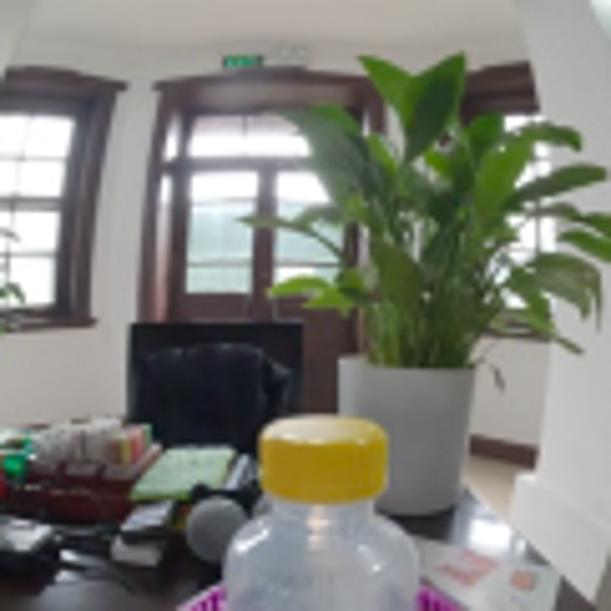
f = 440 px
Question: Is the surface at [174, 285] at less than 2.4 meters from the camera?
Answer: no

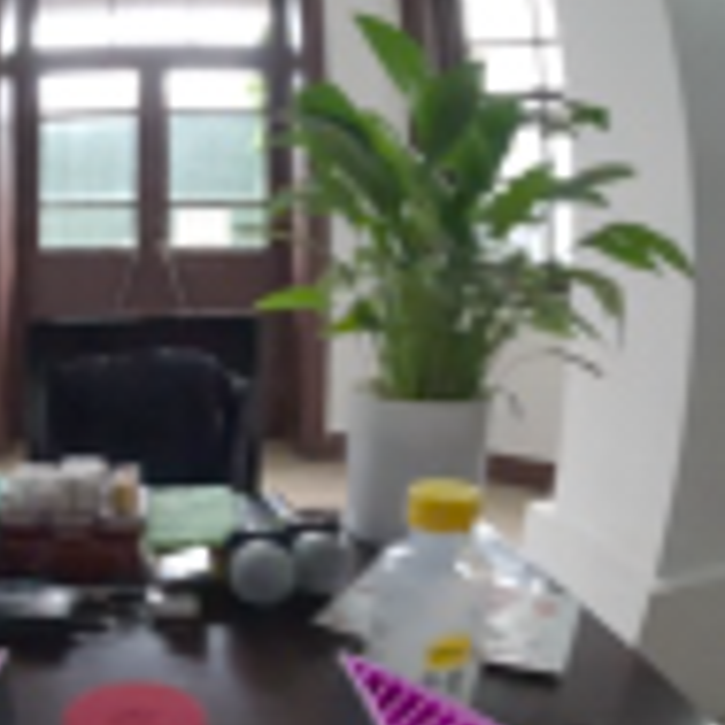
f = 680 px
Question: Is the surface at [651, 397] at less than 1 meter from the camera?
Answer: no

